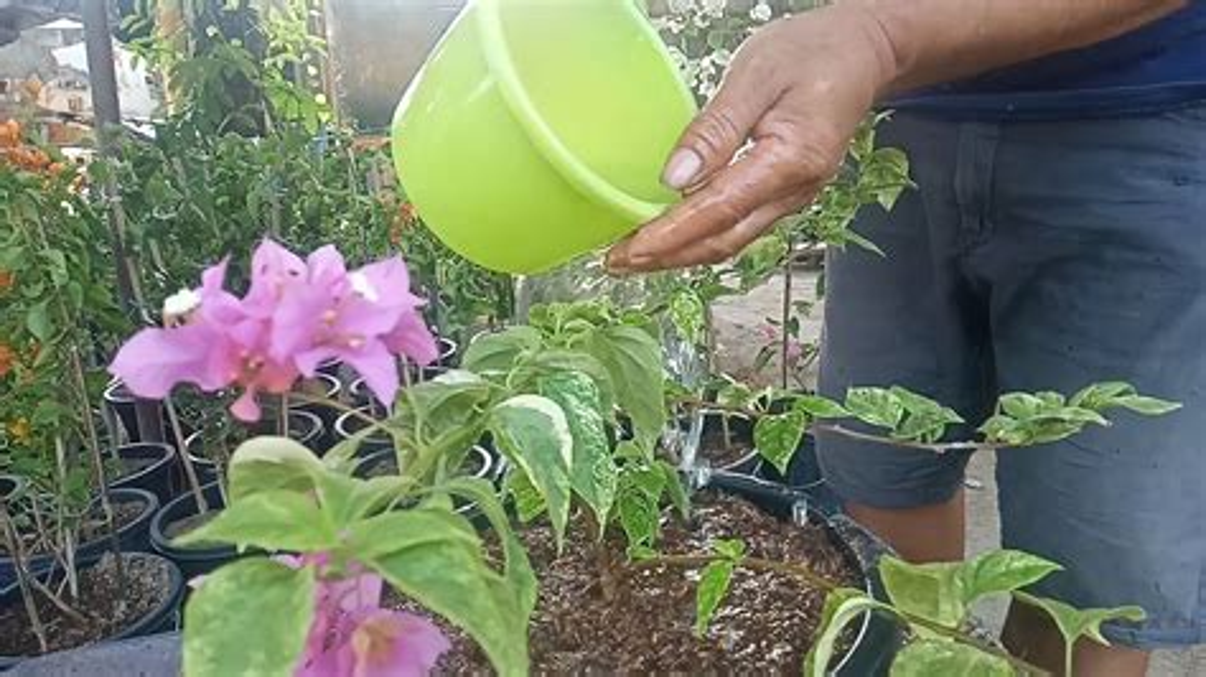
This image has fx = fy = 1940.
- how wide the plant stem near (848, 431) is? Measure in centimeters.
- About 0.4 centimeters, judging by the image.
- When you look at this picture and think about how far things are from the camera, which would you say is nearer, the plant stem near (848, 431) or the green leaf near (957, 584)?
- That would be the green leaf.
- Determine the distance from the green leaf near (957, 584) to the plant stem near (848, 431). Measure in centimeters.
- It comes to 21.2 centimeters.
